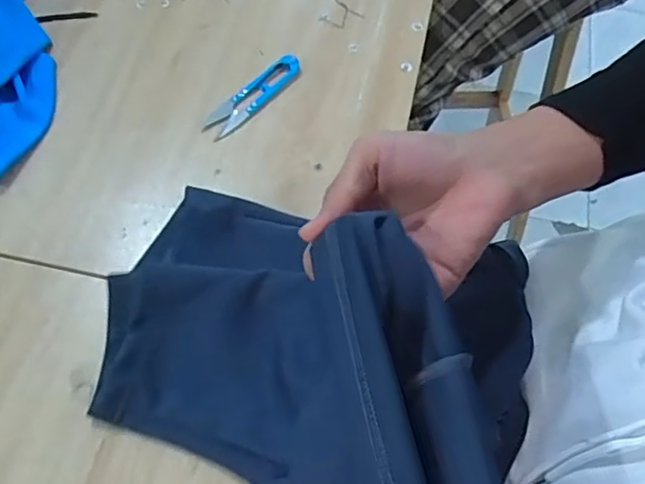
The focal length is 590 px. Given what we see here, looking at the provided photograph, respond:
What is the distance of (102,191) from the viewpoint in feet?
1.711

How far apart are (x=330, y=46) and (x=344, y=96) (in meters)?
0.068

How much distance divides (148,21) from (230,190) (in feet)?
0.776

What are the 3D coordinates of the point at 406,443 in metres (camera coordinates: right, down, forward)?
(0.040, 0.095, 0.279)

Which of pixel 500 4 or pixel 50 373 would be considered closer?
pixel 50 373

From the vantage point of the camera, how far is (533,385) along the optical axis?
44.5 centimetres

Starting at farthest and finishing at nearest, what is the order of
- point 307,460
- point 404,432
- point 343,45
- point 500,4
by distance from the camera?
point 500,4
point 343,45
point 307,460
point 404,432

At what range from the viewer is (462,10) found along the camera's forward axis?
0.676 metres

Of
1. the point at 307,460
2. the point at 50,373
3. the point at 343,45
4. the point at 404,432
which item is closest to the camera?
the point at 404,432

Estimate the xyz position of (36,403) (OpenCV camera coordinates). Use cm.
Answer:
(-21.0, 11.8, 43.2)

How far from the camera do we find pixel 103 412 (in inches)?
16.74

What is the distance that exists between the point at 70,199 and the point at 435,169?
0.331 m

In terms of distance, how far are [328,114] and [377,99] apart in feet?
0.174

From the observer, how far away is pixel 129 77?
0.590 metres

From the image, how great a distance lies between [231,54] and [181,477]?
1.336ft

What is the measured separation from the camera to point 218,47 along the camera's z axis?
611 mm

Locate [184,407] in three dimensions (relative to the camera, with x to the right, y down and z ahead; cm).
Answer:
(-9.7, 11.7, 41.6)

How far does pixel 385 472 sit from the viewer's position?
273mm

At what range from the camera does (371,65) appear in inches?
23.67

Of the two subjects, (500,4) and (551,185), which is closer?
(551,185)

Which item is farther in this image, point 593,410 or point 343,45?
point 343,45

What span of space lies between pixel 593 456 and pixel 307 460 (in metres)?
0.192

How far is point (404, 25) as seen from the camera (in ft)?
2.066
